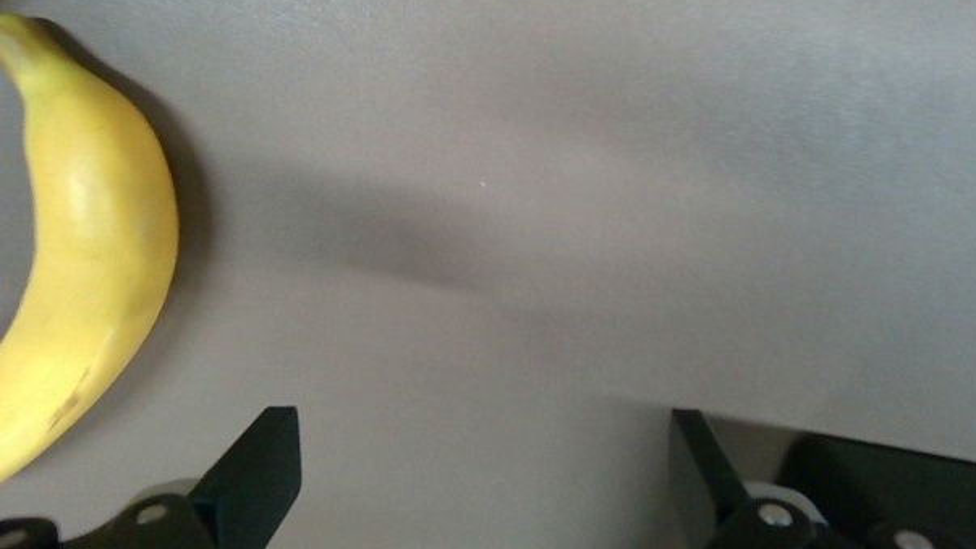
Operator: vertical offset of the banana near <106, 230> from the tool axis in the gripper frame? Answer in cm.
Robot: up: 5.1 centimeters
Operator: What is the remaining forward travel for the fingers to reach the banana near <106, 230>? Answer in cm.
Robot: 3.6 centimeters
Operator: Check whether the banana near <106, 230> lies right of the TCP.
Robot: no
